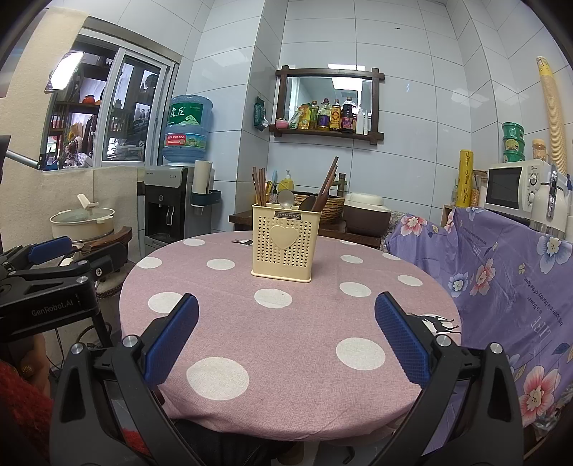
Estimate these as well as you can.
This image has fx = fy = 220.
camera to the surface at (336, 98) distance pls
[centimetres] 131 cm.
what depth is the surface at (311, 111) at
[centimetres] 130 cm.
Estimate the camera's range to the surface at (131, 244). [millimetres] 1067 mm.
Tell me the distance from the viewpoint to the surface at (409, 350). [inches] 3 in.
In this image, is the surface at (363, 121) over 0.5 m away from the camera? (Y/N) Y.
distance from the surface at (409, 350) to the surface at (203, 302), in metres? 0.35 m.
